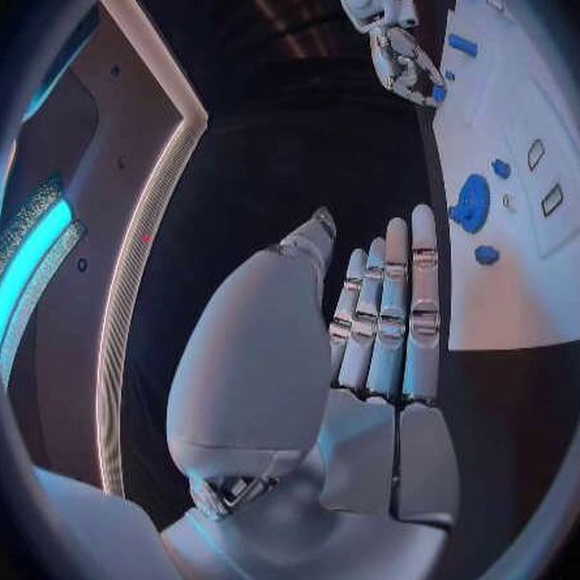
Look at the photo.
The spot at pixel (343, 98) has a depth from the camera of 32.2in.
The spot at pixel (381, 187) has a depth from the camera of 24.8in.
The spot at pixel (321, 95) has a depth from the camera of 34.6in.
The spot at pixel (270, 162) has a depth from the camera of 33.8in.
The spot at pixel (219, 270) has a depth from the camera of 32.0in.
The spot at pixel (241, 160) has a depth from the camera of 37.2in.
